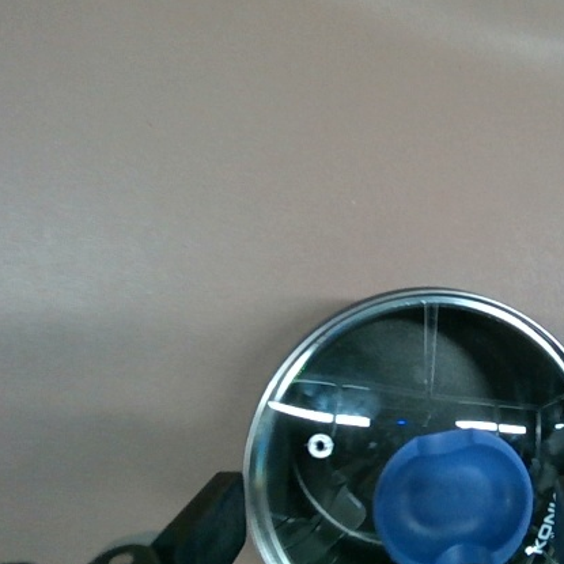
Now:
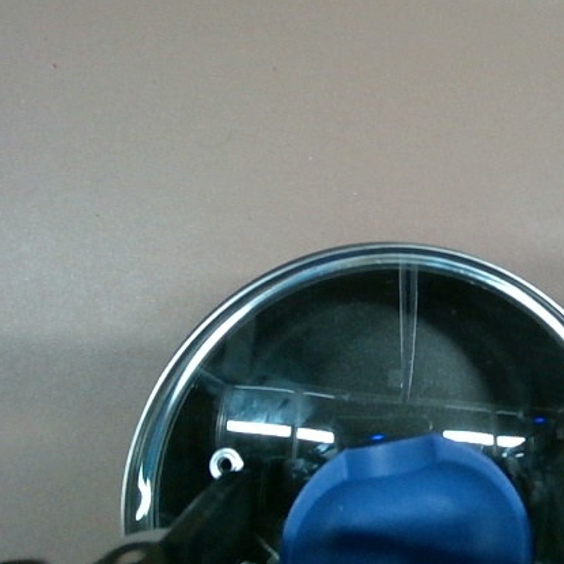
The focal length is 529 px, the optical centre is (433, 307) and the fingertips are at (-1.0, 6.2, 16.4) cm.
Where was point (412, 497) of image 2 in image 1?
[459, 468]
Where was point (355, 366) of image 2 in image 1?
[387, 367]
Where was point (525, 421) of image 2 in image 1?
[520, 413]
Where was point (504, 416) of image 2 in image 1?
[505, 409]
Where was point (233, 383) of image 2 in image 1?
[305, 384]
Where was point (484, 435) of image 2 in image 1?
[489, 424]
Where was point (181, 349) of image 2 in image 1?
[282, 367]
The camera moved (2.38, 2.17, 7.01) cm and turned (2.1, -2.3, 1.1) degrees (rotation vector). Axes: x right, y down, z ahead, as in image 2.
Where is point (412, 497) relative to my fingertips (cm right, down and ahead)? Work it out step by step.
In image 1: (459, 468)
Lens distortion: small
Without the rotation = (459, 468) rotated by (-2.1, 2.3, -1.1) degrees = (484, 489)
Parallax in x = 484 - 412 = 72 px
Pixels from centre = 484 - 433 = 51 px
Depth = (focal length × move right - pixels from centre × move ahead) / parallax = (529 × 2.38 - 51 × 7.01) / 72 = (1259.02 - 357.51) / 72 = 901.51 / 72 = 12.5 cm
Right of the camera = (x - centre x) × depth / focal length = (412 - 433) × 12.5 / 529 = -0.5 cm
Down from the camera = (y - centre y) × depth / focal length = (497 - 307) × 12.5 / 529 = 4.5 cm
Offset = (right, down, depth) - fingertips = (-0.5, 4.5, 12.5) - (-1.0, 6.2, 16.4) = (0.5, -1.7, -3.9) cm
Is that point where the fingertips would close? no
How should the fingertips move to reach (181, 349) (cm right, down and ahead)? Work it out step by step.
In image 1: (282, 367)
Lens distortion: small
Without the rotation = (282, 367) rotated by (-2.1, 2.3, -1.1) degrees = (305, 389)
Parallax in x = 305 - 181 = 124 px
Pixels from centre = 305 - 433 = -128 px
Depth = (focal length × move right - pixels from centre × move ahead) / parallax = (529 × 2.38 - (-128) × 7.01) / 124 = (1259.02 - (-897.28)) / 124 = 2156.3 / 124 = 17.4 cm
Right of the camera = (x - centre x) × depth / focal length = (181 - 433) × 17.4 / 529 = -8.3 cm
Down from the camera = (y - centre y) × depth / focal length = (349 - 307) × 17.4 / 529 = 1.4 cm
Offset = (right, down, depth) - fingertips = (-8.3, 1.4, 17.4) - (-1.0, 6.2, 16.4) = (-7.3, -4.8, 1.0) cm
Is that point where the fingertips would close? no
